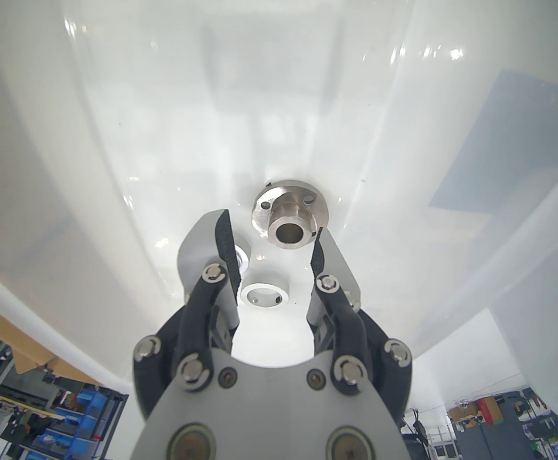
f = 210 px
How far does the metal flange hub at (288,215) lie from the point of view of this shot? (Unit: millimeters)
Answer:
130
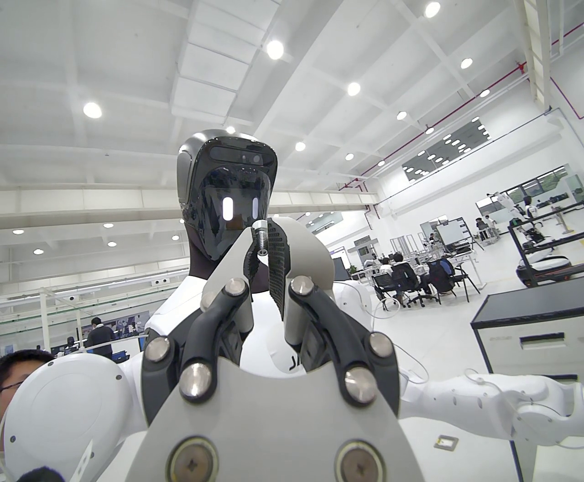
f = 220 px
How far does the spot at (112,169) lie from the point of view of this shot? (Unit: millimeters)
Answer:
4450
